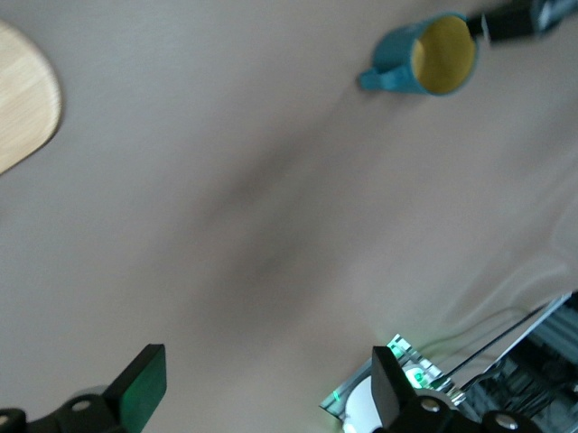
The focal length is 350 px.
Which way and how far, horizontally and vertically, to line the fingers up with the cup at column 428, row 59 (cm)? Roughly is fine. Just the number. Use signs: + is right and up.
[+18, +24]

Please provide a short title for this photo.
Robot Gripper Above a Pale Surface

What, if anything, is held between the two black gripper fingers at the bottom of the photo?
The gripper fingers are open and hold nothing between them.

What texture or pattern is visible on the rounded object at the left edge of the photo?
A light wood grain

